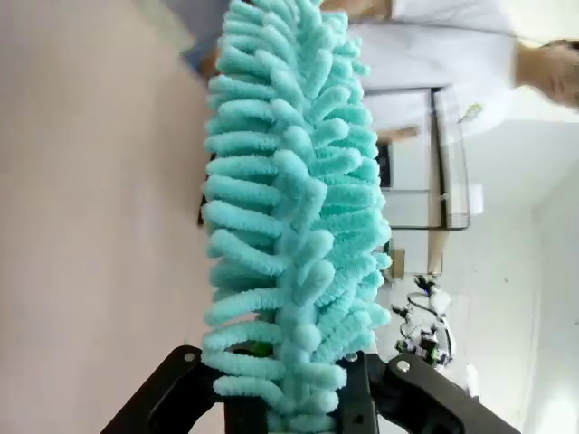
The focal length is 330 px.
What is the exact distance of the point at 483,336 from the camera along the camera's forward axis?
345.1 centimetres

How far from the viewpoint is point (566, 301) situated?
2.621 meters

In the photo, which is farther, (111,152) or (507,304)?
(507,304)

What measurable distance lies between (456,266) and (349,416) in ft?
14.199

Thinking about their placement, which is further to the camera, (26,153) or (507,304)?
(507,304)

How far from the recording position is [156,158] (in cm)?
43.3

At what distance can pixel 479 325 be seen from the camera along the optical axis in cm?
351.9

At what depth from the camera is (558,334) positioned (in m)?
2.658

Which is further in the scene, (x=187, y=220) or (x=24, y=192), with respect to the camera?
(x=187, y=220)

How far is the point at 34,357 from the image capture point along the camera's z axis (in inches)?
9.04

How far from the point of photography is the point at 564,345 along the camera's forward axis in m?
2.518

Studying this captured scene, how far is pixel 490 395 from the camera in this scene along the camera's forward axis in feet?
10.272

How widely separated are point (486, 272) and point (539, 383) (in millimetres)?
1613

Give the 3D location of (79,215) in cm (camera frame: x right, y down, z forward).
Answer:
(-24.0, -2.0, 30.6)

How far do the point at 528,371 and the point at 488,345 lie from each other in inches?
25.73

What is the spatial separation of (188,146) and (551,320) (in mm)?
4046

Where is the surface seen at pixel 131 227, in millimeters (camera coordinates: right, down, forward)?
(-211, -8, 383)

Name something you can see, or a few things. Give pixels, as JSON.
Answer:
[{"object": "teal duster", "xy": [295, 208]}]
